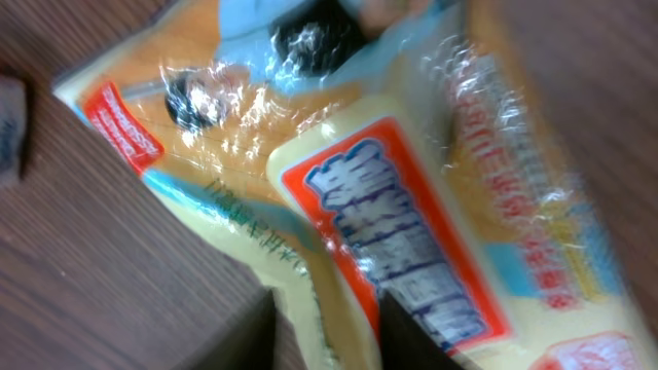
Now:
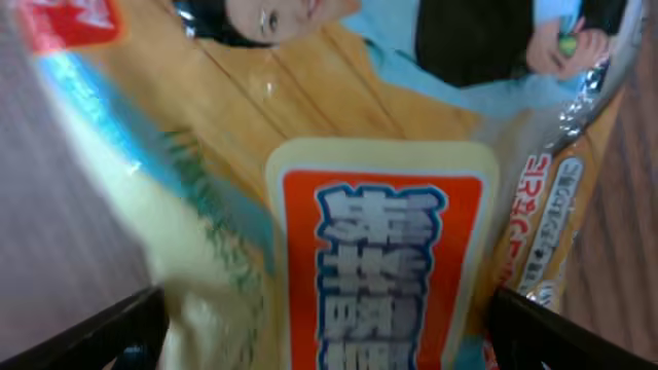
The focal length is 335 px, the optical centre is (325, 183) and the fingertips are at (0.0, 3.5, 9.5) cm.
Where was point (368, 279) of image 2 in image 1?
[377, 225]
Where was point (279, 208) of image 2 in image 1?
[291, 201]
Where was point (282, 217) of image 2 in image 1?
[297, 206]
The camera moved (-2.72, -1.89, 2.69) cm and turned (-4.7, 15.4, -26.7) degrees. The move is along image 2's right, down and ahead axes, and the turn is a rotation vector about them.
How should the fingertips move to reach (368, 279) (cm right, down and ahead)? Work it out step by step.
Same point in image 1: (377, 225)
Lens distortion: small
Corrected for the turn = (377, 225) rotated by (4.7, -15.4, 26.7) degrees = (272, 196)
Parallax in x = 272 - 368 = -96 px
Pixels from centre = 272 - 325 = -53 px
Depth = (focal length * move right - pixels from centre * move ahead) / parallax = (335 * (-2.72) - (-53) * 2.69) / (-96) = (-911.2 - (-142.57)) / (-96) = -768.63 / (-96) = 8.0 cm
Right of the camera = (x - centre x) * depth / focal length = (368 - 325) * 8.0 / 335 = 1.0 cm
Down from the camera = (y - centre y) * depth / focal length = (279 - 183) * 8.0 / 335 = 2.3 cm
Offset = (right, down, depth) - fingertips = (1.0, 2.3, 8.0) - (0.0, 3.5, 9.5) = (1.0, -1.2, -1.5) cm
Between the fingers? maybe
